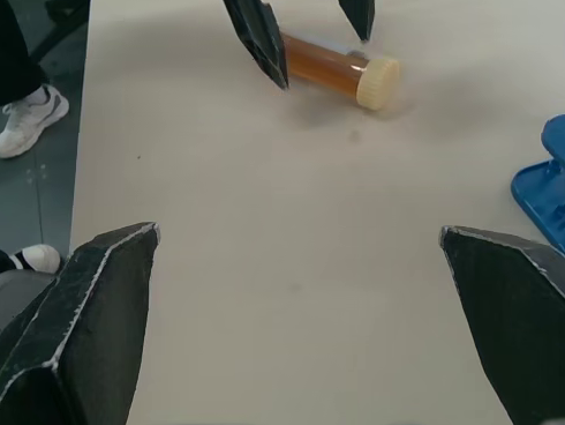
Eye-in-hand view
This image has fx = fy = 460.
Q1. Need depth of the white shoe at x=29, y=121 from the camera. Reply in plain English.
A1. Measured from the camera, the white shoe at x=29, y=121 is 131.2cm away.

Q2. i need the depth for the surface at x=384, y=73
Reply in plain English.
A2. From where the picture was taken, the surface at x=384, y=73 is about 26.8cm away.

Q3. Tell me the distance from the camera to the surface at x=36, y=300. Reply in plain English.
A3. Looking through the camera, the surface at x=36, y=300 is about 6.4cm away.

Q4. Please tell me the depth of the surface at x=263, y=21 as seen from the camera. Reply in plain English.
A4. Relative to the camera, the surface at x=263, y=21 sits at a depth of 24.3cm.

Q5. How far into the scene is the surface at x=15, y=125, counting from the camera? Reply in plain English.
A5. Relative to the camera, the surface at x=15, y=125 sits at a depth of 129.8cm.

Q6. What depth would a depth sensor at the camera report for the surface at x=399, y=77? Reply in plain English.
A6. The camera is separated from the surface at x=399, y=77 by 31.2cm.

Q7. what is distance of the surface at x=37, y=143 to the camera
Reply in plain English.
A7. The distance between the lens and the surface at x=37, y=143 is 136.3cm.

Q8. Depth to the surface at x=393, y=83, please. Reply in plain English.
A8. From the viewpoint of this photo, the surface at x=393, y=83 is 28.2cm away.

